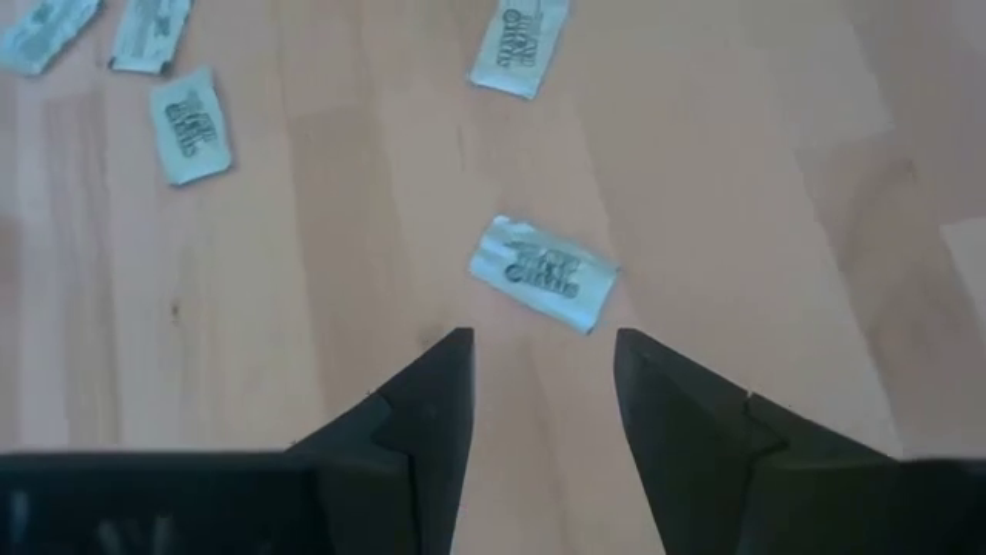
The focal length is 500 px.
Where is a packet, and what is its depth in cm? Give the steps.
Pixel: (538, 270)
Endpoints: (479, 242), (605, 299)
Size in the image = √((605 - 479)² + (299 - 242)²) = 138 px
True size ≈ 6.2 cm
Depth = focal length × true size / size in the image = 500 × 6.2 / 138 = 22.5 cm
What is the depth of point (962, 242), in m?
0.219
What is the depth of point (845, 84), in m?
0.238
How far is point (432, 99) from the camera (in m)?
0.247
